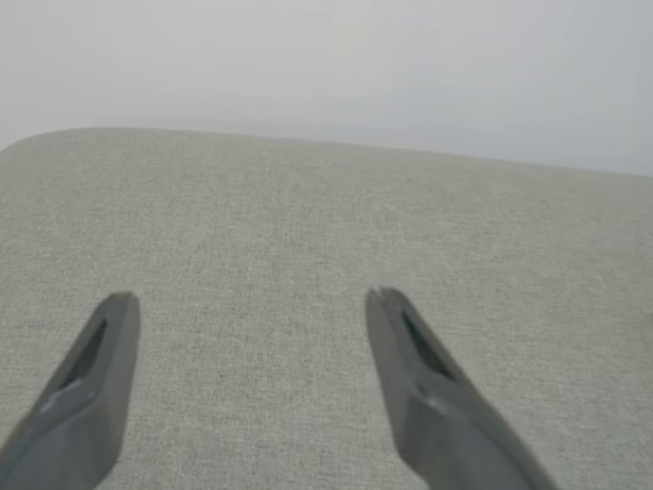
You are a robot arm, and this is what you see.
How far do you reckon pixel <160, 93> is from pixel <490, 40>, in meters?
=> ~0.382 m
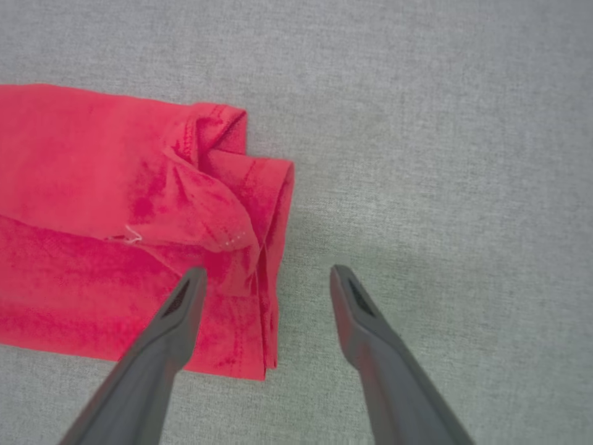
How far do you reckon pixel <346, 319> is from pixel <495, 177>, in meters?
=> ~0.141 m
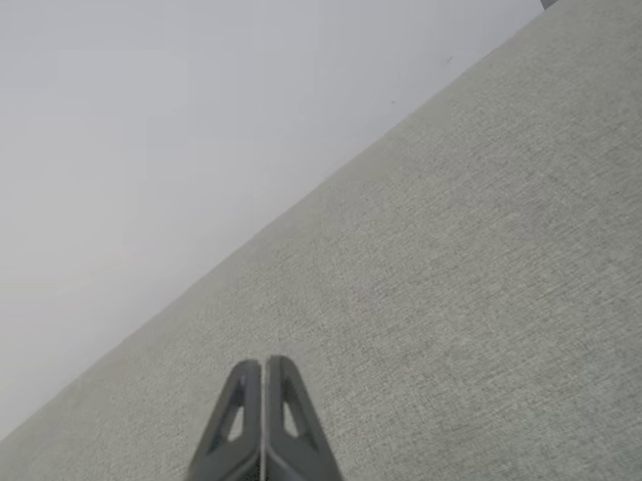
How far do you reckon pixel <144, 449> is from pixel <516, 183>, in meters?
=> ~0.263 m
